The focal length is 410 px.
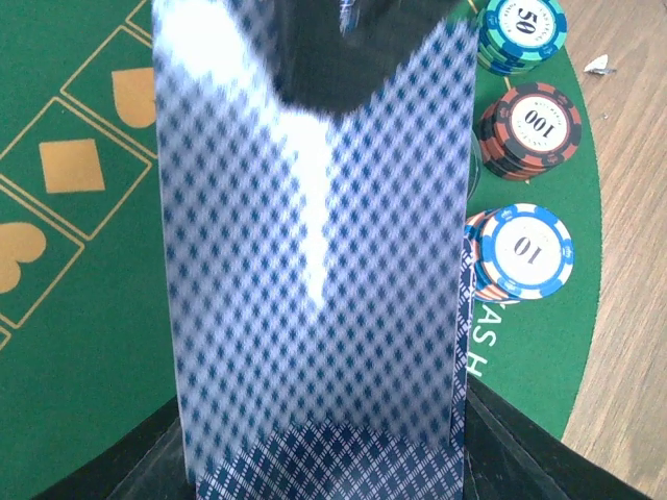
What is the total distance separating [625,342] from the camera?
0.187 metres

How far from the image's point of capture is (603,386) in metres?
0.184

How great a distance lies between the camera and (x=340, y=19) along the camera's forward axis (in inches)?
2.62

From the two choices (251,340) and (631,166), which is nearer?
(251,340)

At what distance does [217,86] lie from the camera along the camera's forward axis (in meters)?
0.067

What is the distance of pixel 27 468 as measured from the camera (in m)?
0.159

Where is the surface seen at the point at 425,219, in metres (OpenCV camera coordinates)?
(0.018, -0.007, 0.079)

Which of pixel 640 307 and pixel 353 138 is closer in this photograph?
pixel 353 138

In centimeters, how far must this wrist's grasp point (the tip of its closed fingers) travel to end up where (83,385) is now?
12.5

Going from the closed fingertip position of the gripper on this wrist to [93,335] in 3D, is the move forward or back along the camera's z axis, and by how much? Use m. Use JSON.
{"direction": "forward", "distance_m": 0.073}

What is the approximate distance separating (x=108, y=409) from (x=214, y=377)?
0.117 m

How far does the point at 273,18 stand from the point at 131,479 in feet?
0.240

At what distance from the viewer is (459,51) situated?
7.3cm

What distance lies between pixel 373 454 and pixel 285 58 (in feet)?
0.256

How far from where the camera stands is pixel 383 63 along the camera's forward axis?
73 millimetres

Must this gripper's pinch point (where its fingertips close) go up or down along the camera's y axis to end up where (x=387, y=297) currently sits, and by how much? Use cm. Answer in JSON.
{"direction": "up", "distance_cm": 2.6}

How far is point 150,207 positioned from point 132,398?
3.16 inches

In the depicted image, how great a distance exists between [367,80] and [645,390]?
199mm

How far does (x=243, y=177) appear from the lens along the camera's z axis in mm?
72

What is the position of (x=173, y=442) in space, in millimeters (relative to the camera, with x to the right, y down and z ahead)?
(-27, 31, 68)

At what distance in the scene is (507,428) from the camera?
0.229 ft

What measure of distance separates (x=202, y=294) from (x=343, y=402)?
0.036 metres

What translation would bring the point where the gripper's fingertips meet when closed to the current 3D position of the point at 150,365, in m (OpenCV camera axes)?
(-0.076, 0.012, 0.073)

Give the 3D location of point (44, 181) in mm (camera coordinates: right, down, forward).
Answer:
(-125, -32, 176)

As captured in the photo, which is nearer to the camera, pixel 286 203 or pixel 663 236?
pixel 286 203
